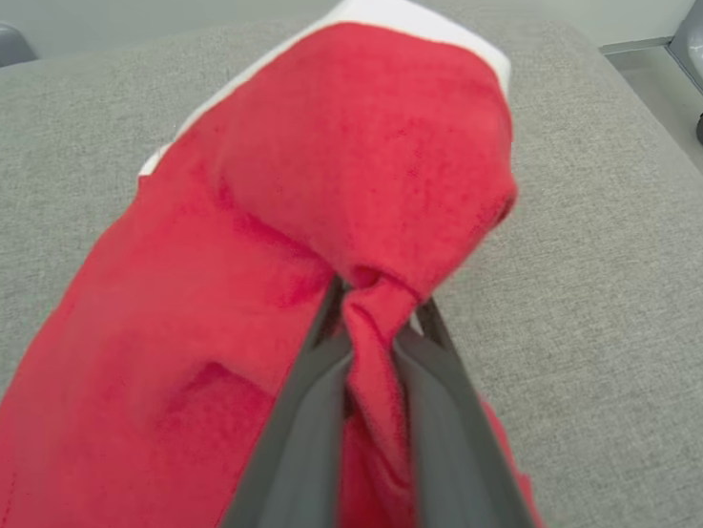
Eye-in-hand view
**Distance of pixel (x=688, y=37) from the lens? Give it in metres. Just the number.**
0.701

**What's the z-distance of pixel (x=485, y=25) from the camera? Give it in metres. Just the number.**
0.312

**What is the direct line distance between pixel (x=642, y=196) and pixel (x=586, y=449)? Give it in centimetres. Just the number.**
13.5

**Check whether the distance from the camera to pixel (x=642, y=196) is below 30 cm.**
yes

